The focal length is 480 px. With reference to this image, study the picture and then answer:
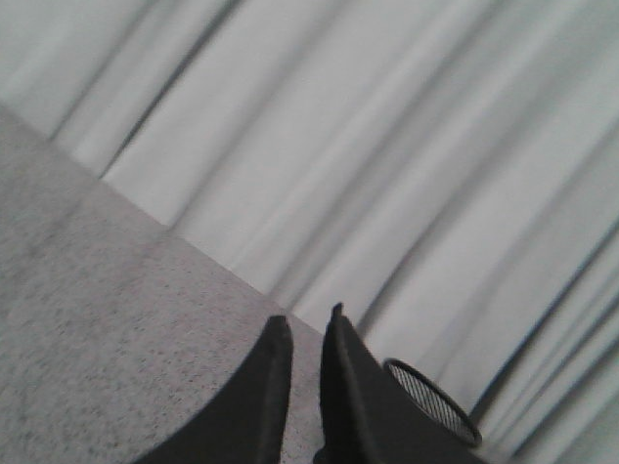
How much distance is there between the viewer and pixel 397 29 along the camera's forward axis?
602mm

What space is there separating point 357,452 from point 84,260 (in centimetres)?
39.3

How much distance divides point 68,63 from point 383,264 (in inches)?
18.18

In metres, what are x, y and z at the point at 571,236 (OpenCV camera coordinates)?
(0.389, 0.007, 0.721)

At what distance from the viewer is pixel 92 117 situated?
0.578 meters

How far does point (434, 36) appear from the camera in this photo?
0.602 metres

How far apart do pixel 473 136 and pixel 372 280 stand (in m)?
0.237

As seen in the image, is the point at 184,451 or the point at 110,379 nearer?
the point at 184,451

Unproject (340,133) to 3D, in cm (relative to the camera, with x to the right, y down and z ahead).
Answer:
(4.0, -12.8, 61.7)

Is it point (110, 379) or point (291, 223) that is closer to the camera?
point (110, 379)

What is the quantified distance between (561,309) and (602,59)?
0.363 meters

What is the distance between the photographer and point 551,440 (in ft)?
2.601

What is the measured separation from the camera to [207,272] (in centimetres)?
60.3

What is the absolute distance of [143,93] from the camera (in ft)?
1.871

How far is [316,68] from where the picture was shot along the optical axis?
0.608m

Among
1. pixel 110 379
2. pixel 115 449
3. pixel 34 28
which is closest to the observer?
pixel 115 449

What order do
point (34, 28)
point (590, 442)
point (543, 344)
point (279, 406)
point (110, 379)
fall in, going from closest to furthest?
point (279, 406) < point (110, 379) < point (34, 28) < point (543, 344) < point (590, 442)

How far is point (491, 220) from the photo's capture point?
0.666 meters

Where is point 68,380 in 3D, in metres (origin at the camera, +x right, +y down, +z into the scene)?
(-0.139, 0.086, 0.285)

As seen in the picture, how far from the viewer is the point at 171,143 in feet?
1.945

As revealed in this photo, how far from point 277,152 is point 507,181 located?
0.318 meters

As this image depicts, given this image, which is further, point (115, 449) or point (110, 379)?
point (110, 379)

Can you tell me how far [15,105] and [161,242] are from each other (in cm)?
23.1
